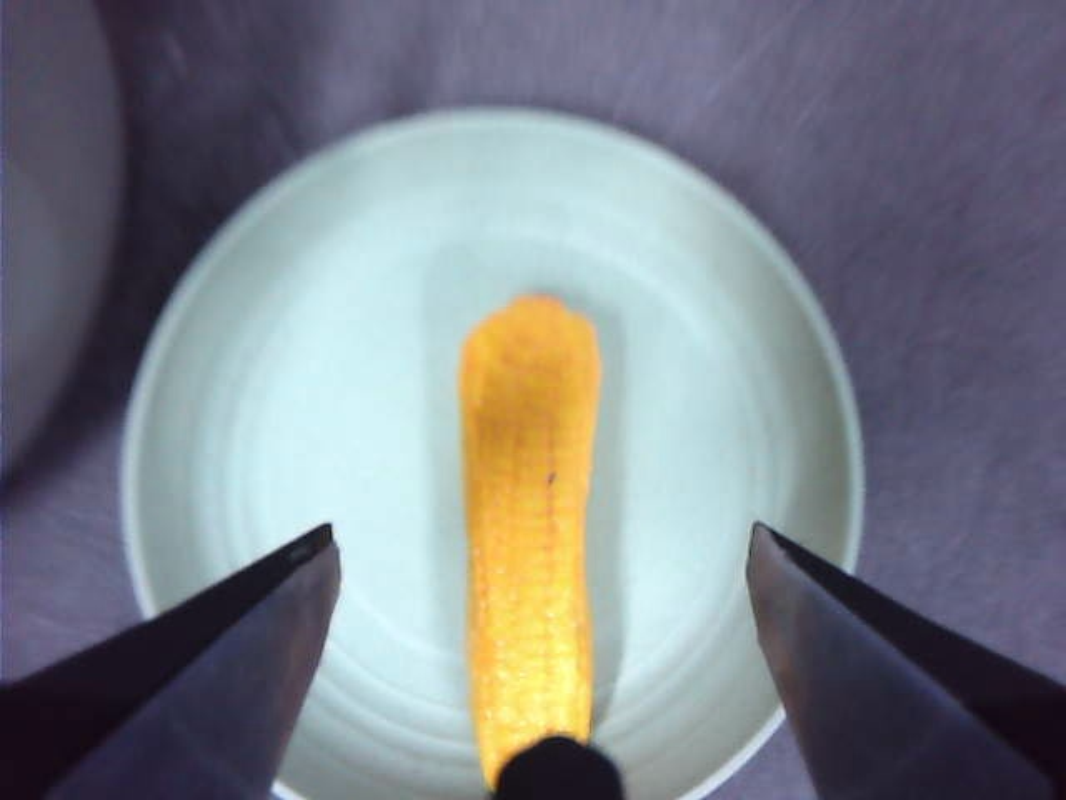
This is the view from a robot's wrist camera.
I'm curious how wide the cob is.
I'd put it at 31 mm.

Sanity check: how long is the cob really?
around 116 mm

